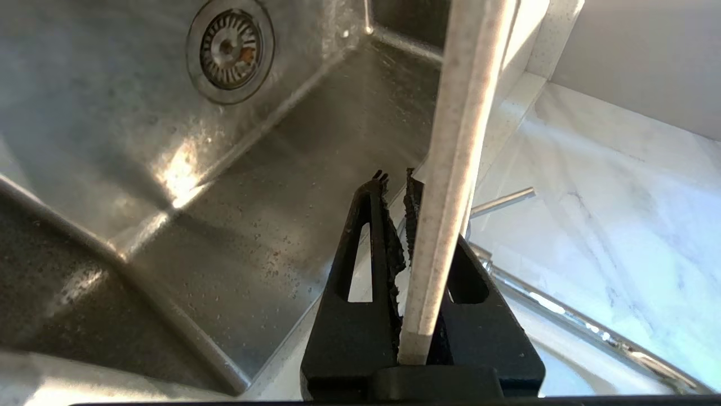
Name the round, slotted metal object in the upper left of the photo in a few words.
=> A sink drain strainer.
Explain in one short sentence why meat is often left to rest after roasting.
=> Resting lets the juices settle back into the meat so that less runs out when it is cut.
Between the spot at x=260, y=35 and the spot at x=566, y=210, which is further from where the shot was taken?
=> the spot at x=566, y=210
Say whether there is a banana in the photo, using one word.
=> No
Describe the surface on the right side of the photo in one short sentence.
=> It is a white, marble-look surface with grey veins.
